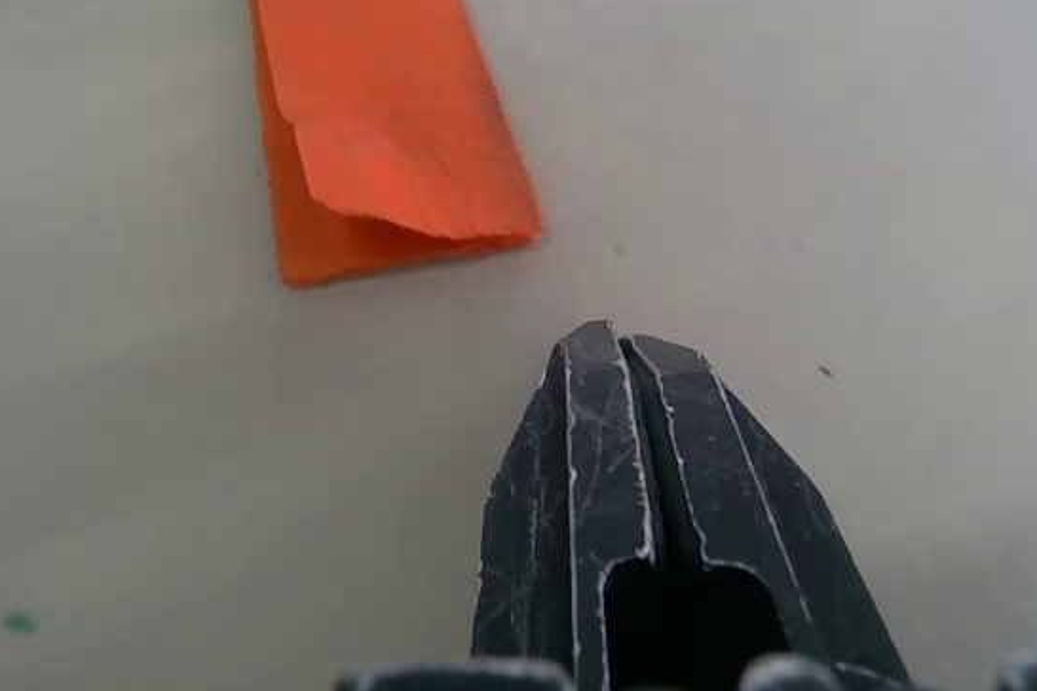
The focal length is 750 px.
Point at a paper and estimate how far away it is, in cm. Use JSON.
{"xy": [395, 168], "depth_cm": 12.2}
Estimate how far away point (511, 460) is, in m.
0.070
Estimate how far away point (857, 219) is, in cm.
12.3
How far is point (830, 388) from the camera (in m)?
0.104
